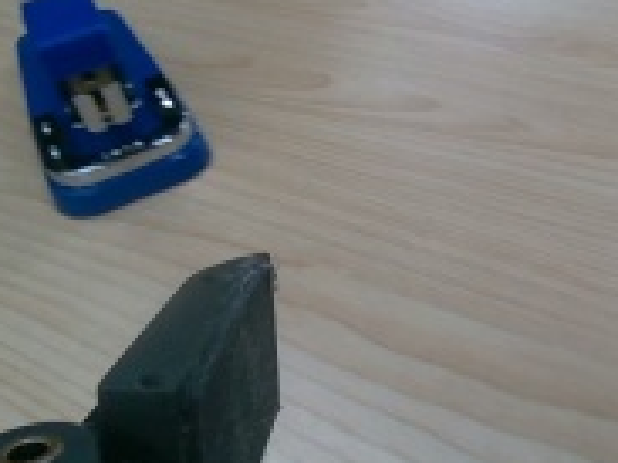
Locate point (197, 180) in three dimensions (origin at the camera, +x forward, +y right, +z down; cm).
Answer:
(28.2, -3.9, -1.8)

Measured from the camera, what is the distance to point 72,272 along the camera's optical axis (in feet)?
0.850

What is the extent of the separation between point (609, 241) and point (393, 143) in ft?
0.299

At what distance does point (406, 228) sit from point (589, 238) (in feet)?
0.197

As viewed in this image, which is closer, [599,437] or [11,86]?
[599,437]

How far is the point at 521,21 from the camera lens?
1.067 feet

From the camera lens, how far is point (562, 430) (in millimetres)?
181

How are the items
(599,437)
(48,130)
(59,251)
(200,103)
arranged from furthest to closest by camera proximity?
(200,103) → (48,130) → (59,251) → (599,437)

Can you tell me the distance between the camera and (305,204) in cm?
26.3

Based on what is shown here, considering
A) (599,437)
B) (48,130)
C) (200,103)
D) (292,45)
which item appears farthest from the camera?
(292,45)

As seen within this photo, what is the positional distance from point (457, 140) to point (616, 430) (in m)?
0.131

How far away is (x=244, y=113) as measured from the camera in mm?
308

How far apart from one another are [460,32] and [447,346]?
6.84 inches

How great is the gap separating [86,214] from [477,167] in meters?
0.141

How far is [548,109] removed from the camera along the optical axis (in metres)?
0.277

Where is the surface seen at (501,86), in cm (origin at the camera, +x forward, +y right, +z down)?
(29.3, 7.9, -5.9)

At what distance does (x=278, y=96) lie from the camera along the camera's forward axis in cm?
31.4

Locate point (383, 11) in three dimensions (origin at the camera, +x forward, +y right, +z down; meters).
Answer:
(0.351, 0.036, -0.104)

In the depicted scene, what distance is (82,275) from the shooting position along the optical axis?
0.842 ft

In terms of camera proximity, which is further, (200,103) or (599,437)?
(200,103)

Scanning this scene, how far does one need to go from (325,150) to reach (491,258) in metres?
0.084

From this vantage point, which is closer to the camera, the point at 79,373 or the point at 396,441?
the point at 396,441

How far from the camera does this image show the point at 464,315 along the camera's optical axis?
21.4 cm
